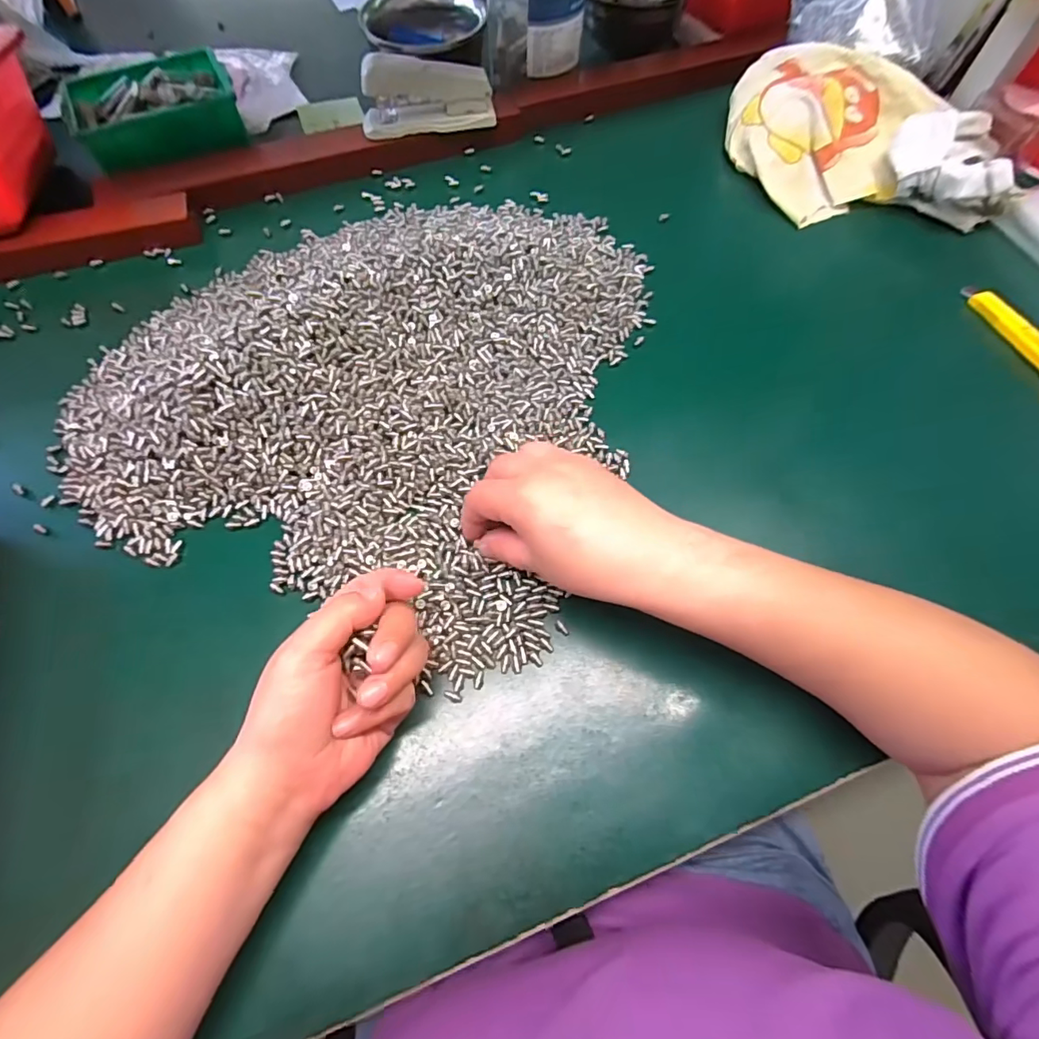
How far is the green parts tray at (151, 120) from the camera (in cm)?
49.8
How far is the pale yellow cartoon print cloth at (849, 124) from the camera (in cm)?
49.1
